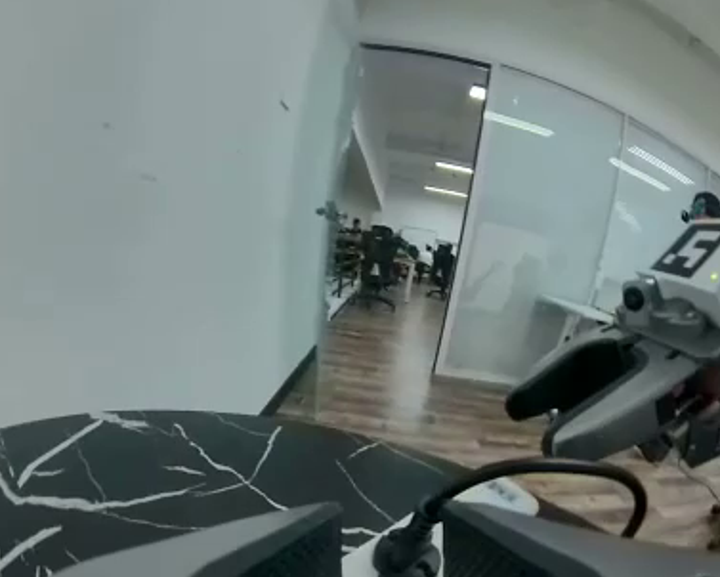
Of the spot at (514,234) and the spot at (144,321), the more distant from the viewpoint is the spot at (514,234).
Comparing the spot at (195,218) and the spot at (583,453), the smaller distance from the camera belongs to the spot at (583,453).
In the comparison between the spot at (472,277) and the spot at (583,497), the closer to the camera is the spot at (583,497).
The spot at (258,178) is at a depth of 1000mm.
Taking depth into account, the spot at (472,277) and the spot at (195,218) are 1715mm apart.
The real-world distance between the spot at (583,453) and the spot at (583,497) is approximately 1349mm.
